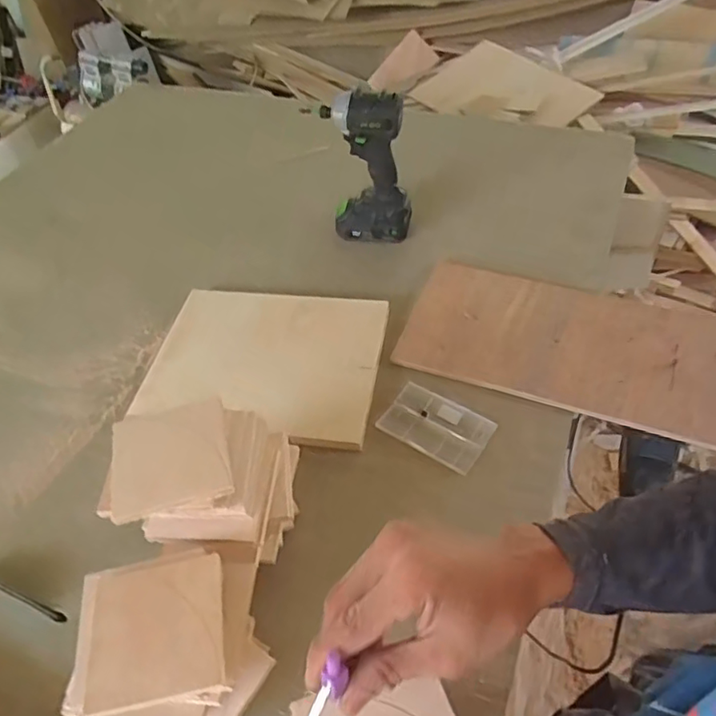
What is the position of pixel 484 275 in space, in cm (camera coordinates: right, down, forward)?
(18.9, -12.3, 86.4)

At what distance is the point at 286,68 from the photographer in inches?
103.14

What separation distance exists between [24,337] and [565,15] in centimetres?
220.1

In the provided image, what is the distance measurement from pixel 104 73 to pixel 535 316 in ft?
7.434

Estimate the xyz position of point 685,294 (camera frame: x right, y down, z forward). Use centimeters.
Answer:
(85.7, -16.7, 152.4)

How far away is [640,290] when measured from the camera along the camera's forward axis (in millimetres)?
1428

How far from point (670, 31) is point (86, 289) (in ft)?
6.265

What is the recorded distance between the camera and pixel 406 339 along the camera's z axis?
2.665 ft

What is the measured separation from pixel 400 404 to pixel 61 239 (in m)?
0.712

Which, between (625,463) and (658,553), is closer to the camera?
(658,553)

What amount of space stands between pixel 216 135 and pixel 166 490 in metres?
1.062

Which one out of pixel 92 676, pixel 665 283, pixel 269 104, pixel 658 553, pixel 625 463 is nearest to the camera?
pixel 658 553

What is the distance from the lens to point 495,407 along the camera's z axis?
73.0 centimetres

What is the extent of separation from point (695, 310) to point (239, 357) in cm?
131.7

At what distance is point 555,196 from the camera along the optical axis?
121.3cm

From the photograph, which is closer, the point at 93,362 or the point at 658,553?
the point at 658,553

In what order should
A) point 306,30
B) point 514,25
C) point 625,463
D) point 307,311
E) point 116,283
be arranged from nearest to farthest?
point 625,463 → point 307,311 → point 116,283 → point 514,25 → point 306,30

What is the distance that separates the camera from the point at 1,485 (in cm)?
70.6

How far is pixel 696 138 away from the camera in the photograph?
1.694 meters

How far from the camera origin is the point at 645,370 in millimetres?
745

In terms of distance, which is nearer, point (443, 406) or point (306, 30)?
point (443, 406)

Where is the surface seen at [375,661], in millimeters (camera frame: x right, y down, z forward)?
(9, 165, 315)

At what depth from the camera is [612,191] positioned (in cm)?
118.6
